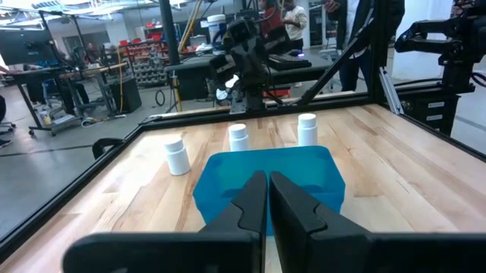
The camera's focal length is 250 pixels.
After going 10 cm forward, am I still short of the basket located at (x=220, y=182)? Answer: yes
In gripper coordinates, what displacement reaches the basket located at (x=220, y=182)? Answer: left: 2.0 in; down: 5.6 in; forward: 9.7 in
